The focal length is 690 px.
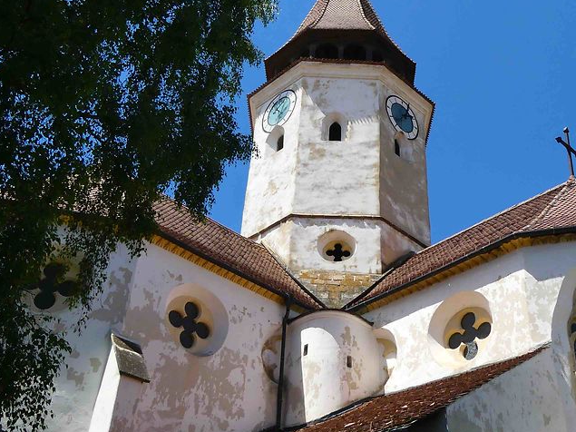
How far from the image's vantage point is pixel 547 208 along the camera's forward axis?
44.0ft

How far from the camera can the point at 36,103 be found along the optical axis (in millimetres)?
6143

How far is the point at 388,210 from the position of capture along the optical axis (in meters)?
17.9

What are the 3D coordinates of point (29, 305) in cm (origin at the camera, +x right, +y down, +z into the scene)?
(-415, 144, 1124)

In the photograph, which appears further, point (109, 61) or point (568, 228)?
point (568, 228)

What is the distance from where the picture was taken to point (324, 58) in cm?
2019

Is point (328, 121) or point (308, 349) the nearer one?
point (308, 349)

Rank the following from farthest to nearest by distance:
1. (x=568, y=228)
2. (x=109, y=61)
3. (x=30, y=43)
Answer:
(x=568, y=228)
(x=109, y=61)
(x=30, y=43)

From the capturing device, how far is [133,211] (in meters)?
7.55

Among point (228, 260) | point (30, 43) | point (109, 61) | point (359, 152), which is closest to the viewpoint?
point (30, 43)

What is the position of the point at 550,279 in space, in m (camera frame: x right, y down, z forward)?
(4.40, 1.06, 11.36)

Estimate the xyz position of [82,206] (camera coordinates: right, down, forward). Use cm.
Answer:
(-224, -10, 761)

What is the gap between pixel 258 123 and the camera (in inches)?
825

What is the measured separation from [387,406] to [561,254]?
159 inches

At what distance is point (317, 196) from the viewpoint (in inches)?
704

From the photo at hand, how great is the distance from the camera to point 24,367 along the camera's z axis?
6512mm

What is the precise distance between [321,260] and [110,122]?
34.2ft

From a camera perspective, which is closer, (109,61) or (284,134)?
(109,61)

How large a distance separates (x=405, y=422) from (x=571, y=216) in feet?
20.2

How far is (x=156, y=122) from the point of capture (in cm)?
700

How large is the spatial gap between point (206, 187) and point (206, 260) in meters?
5.18

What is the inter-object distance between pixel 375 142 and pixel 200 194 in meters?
11.4

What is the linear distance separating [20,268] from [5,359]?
3.01 ft
